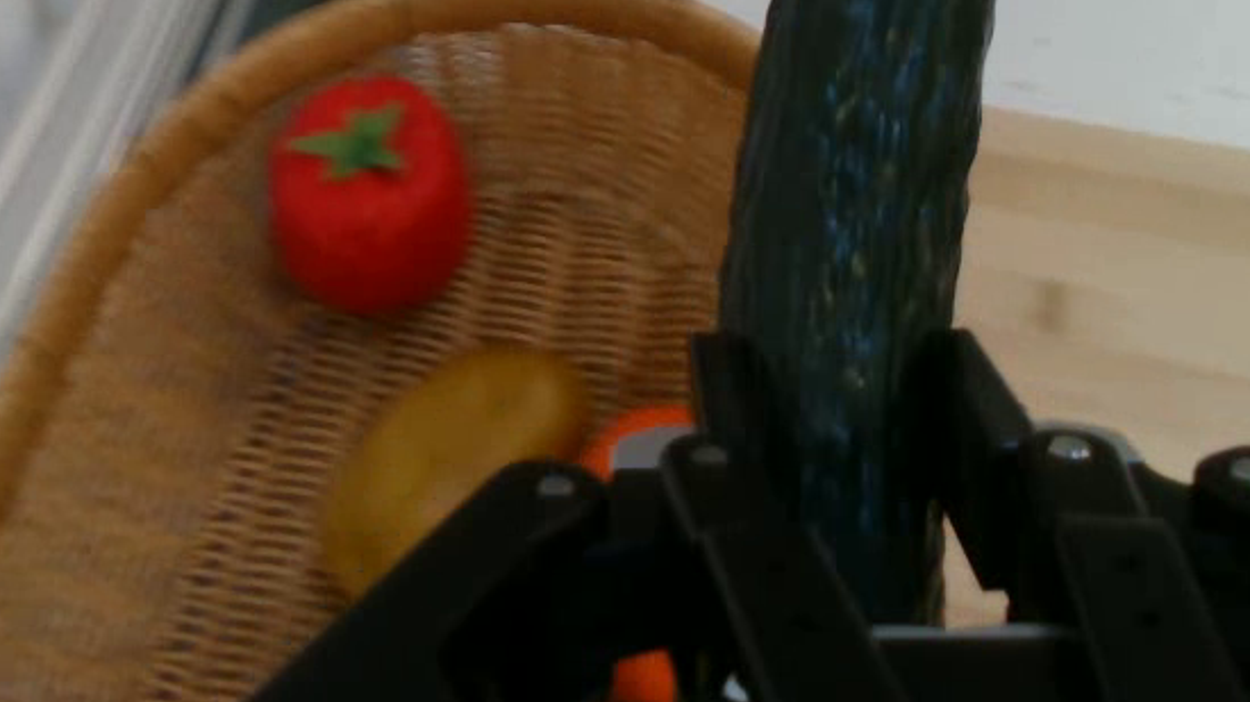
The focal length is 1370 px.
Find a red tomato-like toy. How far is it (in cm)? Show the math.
Location: (367, 162)
Opposite edges: (371, 78), (371, 314)
Apparent size = 314 - 78 = 236 px
Real size ≈ 7.9 cm
Distance from the camera = focal length × real size / apparent size = 1370 × 7.9 / 236 = 45.9 cm
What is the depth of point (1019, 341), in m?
0.455
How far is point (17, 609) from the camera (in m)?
0.406
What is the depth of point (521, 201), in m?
0.501
